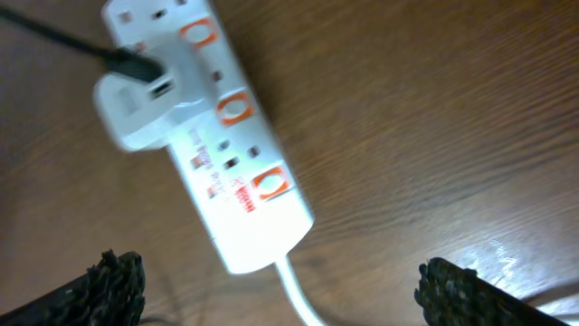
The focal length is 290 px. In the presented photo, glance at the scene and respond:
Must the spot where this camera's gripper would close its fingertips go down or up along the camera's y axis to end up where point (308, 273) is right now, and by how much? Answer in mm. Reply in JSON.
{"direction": "down", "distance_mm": 49}

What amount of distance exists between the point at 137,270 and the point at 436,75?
0.20 metres

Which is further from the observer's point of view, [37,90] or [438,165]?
[37,90]

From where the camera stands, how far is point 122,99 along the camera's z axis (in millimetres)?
168

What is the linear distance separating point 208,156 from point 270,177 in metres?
0.04

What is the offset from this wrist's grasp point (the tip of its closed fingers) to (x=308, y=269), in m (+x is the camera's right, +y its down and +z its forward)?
(0.016, 0.045, 0.125)

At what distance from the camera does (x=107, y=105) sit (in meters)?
0.17

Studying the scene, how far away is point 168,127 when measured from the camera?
0.561 ft

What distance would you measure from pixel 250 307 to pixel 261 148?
0.424 ft

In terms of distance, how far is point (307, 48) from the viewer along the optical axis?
0.674 feet

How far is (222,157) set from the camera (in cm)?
19.7

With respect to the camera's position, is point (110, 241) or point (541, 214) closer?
point (541, 214)

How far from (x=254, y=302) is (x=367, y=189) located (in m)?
0.12

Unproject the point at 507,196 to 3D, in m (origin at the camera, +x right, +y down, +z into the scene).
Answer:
(0.147, 0.023, 0.194)

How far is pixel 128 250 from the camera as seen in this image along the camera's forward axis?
0.24 m

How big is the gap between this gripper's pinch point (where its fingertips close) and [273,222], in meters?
0.10

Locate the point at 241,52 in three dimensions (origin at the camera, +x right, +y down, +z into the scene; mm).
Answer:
(-33, -79, 212)

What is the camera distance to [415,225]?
20.5 centimetres

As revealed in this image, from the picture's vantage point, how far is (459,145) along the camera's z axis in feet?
0.64

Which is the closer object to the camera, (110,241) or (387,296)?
(387,296)

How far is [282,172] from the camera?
195 millimetres

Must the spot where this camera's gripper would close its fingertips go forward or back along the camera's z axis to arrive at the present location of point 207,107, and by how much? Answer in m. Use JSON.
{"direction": "forward", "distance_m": 0.080}

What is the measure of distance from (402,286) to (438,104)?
13.0 centimetres

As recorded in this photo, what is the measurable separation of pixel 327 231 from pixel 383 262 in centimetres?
4.5

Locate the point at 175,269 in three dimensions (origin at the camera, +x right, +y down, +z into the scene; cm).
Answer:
(-9.0, 8.7, 23.8)
